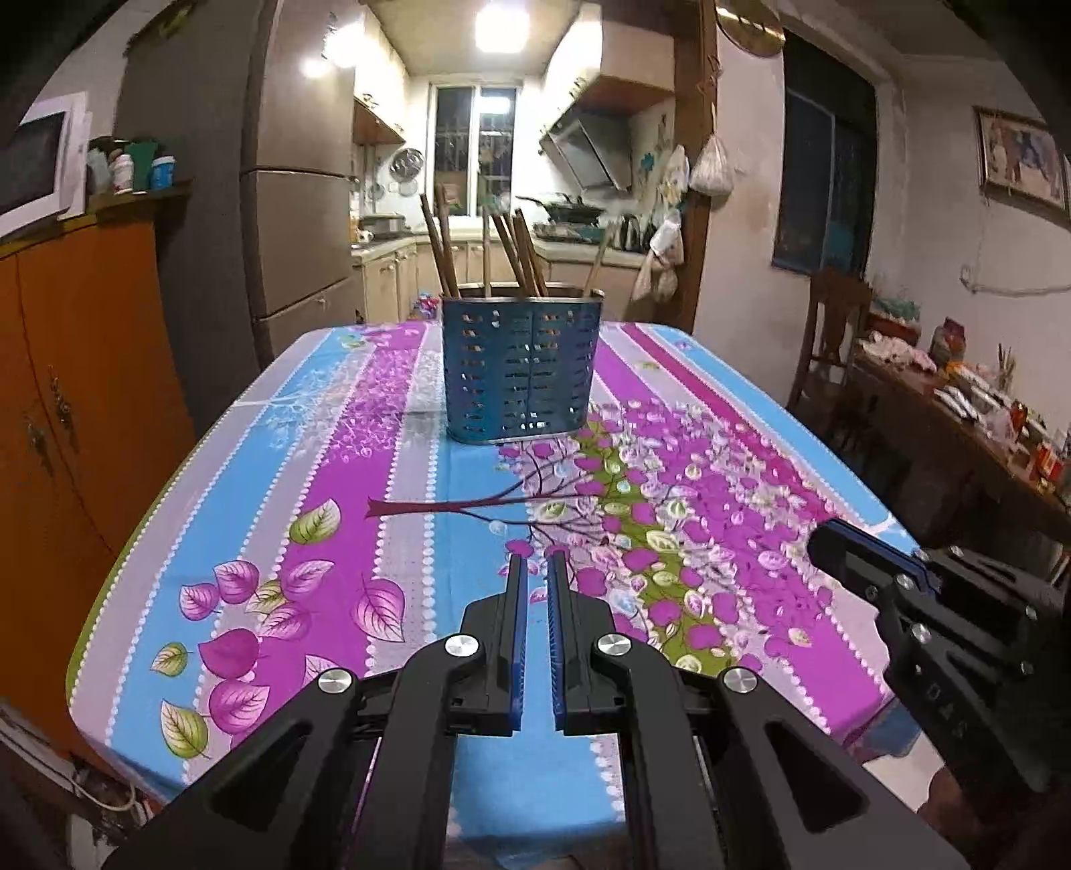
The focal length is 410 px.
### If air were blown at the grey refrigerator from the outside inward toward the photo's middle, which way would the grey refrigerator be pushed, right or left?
right

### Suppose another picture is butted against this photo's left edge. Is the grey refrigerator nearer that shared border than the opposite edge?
yes

